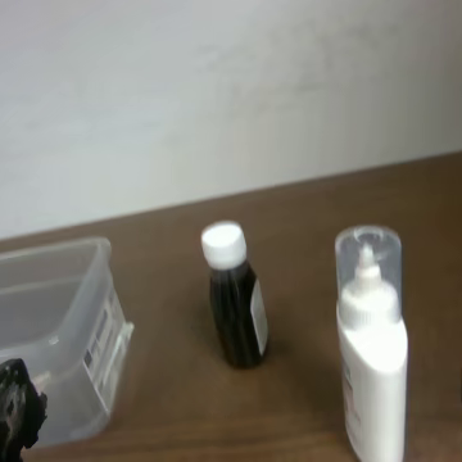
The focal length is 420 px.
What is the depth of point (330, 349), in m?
0.326
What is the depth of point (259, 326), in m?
0.321
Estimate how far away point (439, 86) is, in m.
0.568
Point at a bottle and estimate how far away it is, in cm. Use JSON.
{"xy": [238, 307], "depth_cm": 30.0}
